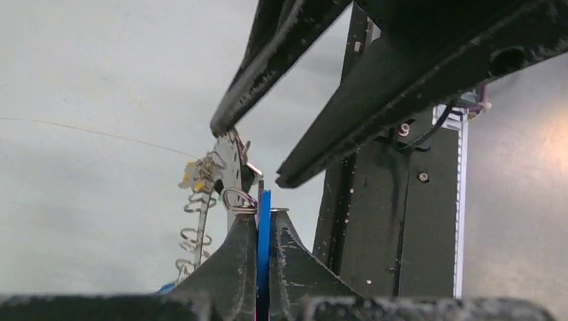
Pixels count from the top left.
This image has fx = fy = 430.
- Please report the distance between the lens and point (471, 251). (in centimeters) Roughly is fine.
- I'd say 45 cm.
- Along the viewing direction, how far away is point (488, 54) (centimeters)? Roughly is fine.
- Maybe 12 cm.
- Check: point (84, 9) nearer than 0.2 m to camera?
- no
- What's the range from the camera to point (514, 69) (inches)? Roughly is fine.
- Looks like 5 in.
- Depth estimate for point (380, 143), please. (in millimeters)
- It's 468 mm away.
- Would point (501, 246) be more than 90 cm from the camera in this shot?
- no
